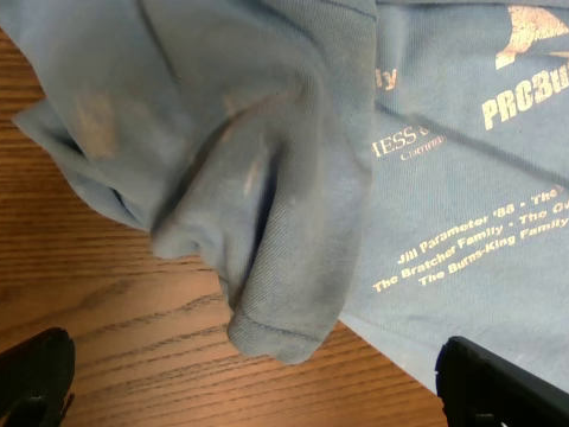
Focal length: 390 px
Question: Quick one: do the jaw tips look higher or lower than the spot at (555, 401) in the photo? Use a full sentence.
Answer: The jaw tips are higher in the photo.

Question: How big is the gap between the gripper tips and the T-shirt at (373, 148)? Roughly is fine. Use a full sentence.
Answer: Right now, the T-shirt at (373, 148) is 4 in from the gripper tips.

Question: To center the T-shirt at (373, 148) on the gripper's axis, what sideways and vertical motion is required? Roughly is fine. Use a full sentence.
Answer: The alignment correction needed for the T-shirt at (373, 148) in the gripper's own frame is 2 in right and 1 in up.

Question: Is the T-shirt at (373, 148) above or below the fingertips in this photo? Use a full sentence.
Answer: The T-shirt at (373, 148) appears above the fingertips in the photo.

